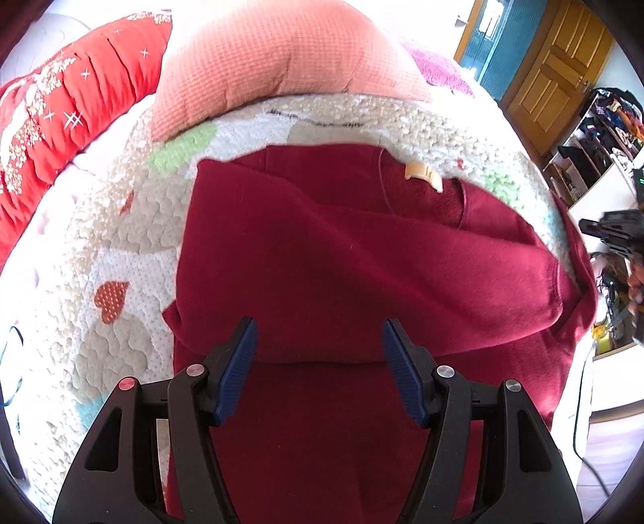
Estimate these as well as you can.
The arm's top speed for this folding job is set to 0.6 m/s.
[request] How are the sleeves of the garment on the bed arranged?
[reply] The sleeves are folded across the front of the garment, with part of one hanging out at the right side.
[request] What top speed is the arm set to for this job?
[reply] 0.6 m/s
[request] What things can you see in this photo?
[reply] A dark red sweater on a quilted bedspread, red and pink pillows, a wooden door, cluttered shelves and black gripper parts are in view.
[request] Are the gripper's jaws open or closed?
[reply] Open
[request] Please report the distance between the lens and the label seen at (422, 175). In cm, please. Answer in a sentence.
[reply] The depth of the label seen at (422, 175) is 20.0 centimeters.
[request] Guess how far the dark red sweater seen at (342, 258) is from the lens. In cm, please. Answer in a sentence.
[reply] The z-distance from the camera to the dark red sweater seen at (342, 258) is 15.3 centimeters.
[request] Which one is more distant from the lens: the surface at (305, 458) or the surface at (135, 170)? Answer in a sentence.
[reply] Of the pair the surface at (305, 458) and the surface at (135, 170), the one farther out is the surface at (135, 170).
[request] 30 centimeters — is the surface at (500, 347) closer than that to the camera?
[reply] yep
